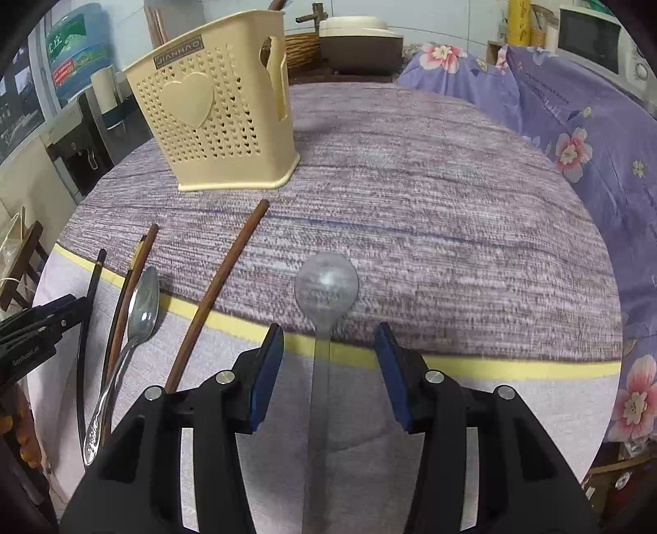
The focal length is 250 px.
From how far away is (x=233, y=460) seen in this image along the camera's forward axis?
46 millimetres

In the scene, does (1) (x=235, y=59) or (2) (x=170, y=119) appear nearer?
(1) (x=235, y=59)

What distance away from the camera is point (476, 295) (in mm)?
133

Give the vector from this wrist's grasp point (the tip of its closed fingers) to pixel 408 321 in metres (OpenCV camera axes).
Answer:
(0.042, -0.006, 0.001)

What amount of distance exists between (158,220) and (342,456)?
250mm

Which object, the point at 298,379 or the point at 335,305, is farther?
the point at 335,305

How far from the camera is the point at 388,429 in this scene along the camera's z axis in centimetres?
9.7

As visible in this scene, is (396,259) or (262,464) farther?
(396,259)

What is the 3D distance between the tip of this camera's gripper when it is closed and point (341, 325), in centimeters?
0.8

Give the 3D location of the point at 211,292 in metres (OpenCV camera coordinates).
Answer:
(-0.076, 0.017, 0.149)

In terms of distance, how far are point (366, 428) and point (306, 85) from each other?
613 mm

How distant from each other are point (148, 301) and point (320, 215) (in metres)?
0.14

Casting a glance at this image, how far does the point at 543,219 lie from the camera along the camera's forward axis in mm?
163

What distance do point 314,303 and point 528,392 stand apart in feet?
0.44

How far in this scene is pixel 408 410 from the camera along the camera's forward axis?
65 millimetres

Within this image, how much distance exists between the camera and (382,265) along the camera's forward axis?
0.507ft

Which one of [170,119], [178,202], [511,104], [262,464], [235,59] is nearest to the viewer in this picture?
[262,464]

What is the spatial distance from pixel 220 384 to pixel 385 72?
759 millimetres

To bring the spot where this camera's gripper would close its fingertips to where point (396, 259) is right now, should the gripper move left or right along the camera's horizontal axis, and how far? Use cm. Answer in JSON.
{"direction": "right", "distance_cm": 4.1}

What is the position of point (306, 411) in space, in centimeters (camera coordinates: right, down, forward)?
(-1.1, 7.0, 10.6)

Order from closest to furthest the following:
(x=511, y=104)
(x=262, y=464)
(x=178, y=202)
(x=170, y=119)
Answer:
(x=262, y=464), (x=170, y=119), (x=178, y=202), (x=511, y=104)

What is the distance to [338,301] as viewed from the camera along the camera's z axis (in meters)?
0.14

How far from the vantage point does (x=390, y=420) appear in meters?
0.10

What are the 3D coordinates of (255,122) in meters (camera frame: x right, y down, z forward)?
(-0.056, -0.108, 0.164)

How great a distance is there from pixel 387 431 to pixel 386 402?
1.5 cm

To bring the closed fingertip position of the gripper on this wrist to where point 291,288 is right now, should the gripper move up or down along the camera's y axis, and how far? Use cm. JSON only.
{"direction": "up", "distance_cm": 2.2}

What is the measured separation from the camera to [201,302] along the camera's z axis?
14.4cm
